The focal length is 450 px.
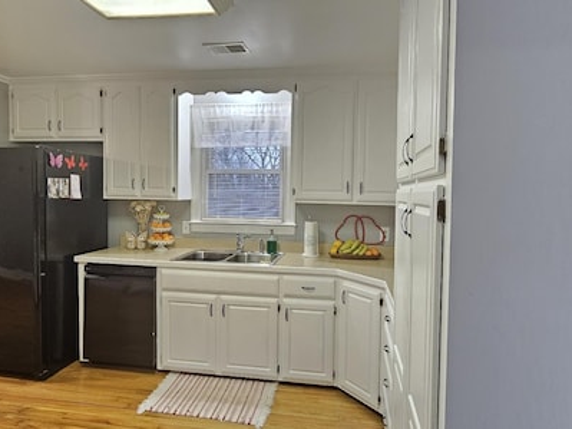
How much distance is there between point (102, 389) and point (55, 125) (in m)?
2.10

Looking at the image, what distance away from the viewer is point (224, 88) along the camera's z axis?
350 centimetres

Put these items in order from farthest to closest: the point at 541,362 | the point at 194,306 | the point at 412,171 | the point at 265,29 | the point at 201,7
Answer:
the point at 194,306, the point at 265,29, the point at 201,7, the point at 412,171, the point at 541,362

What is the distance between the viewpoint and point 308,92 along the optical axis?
3349 mm

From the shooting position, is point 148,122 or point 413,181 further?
point 148,122

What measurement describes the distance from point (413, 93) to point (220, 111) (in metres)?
2.56

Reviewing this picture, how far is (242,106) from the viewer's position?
11.8 ft

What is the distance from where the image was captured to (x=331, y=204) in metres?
3.49

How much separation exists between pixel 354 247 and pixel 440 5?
8.02ft

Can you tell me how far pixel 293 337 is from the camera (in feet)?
9.86

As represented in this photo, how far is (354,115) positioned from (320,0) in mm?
1226

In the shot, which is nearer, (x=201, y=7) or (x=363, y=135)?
(x=201, y=7)

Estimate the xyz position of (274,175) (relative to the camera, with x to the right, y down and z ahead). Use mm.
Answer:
(-91, -314, 3666)

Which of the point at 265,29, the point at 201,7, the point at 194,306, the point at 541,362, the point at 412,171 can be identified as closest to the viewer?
the point at 541,362

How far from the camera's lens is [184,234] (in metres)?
3.77

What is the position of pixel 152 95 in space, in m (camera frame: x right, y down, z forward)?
(-1.04, -0.93, 3.54)

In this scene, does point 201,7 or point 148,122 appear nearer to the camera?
point 201,7

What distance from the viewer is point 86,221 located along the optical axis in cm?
354

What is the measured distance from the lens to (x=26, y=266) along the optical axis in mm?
3071

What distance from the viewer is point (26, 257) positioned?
307 cm

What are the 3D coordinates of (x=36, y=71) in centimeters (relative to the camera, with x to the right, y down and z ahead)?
(-189, -109, 346)

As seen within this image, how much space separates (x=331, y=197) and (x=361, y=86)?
0.82m

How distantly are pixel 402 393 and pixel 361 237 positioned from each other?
81.2 inches
